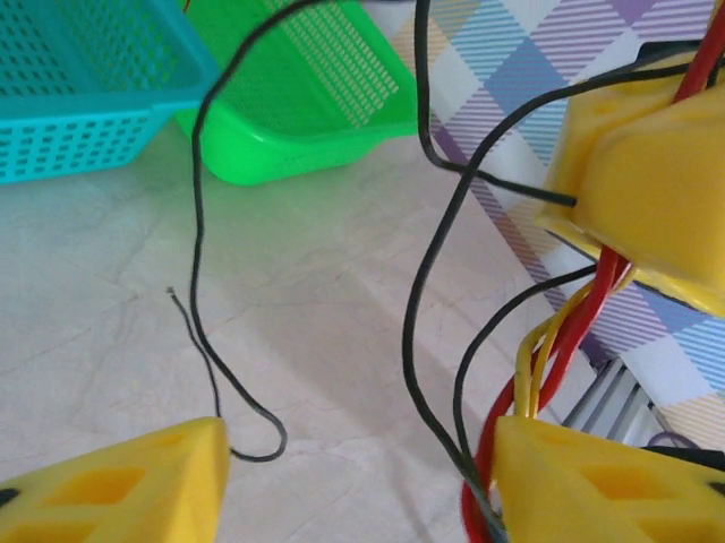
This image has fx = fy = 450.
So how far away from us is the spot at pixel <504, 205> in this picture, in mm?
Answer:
689 mm
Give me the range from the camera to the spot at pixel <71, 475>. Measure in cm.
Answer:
6.8 cm
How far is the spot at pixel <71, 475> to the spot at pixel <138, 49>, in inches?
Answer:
13.1 in
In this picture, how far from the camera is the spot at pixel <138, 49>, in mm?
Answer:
315 mm
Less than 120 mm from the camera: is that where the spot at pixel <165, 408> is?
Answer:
No
